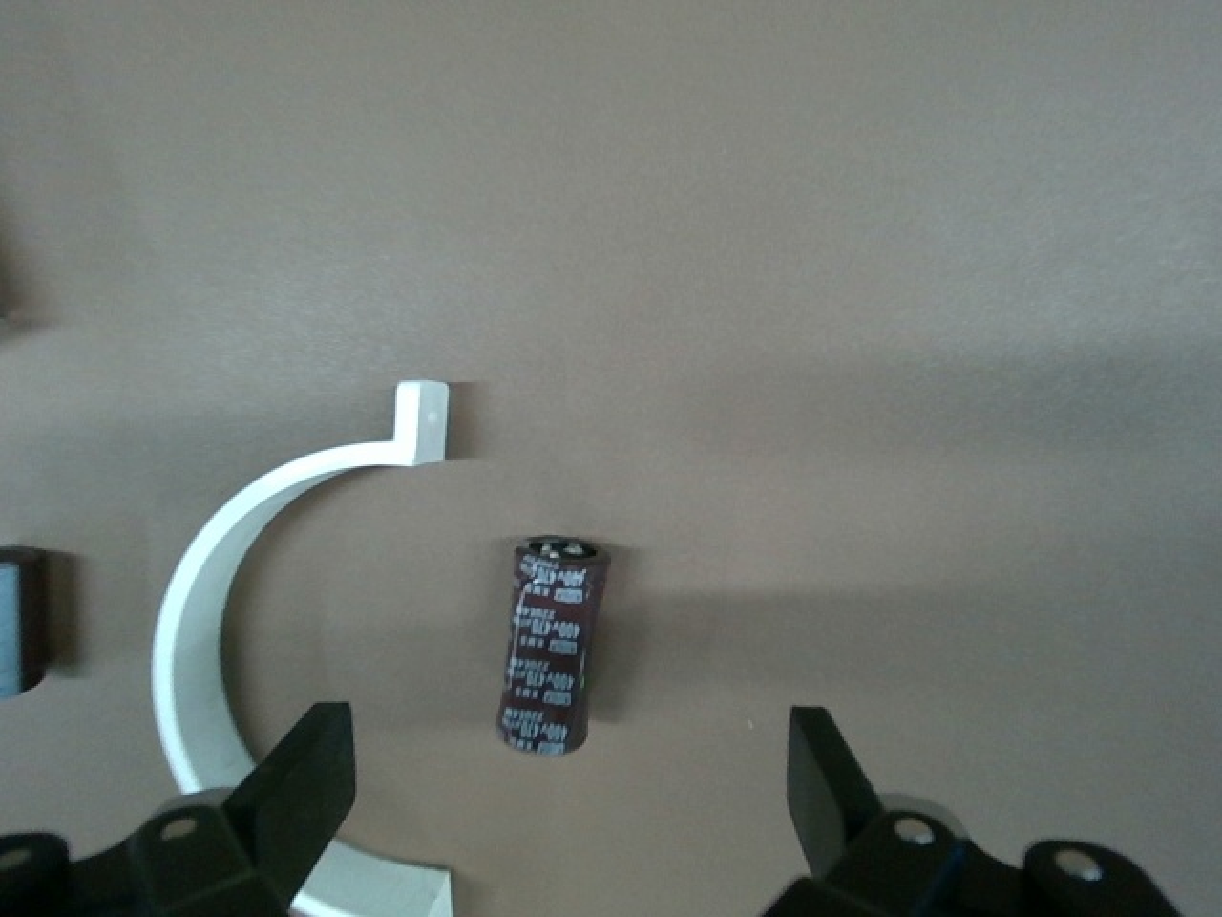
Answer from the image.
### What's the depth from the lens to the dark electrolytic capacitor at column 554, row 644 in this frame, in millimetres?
218 mm from the camera.

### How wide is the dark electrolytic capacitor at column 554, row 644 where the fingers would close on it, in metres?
Something like 0.024 m.

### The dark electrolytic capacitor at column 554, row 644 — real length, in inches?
Approximately 2.6 in.

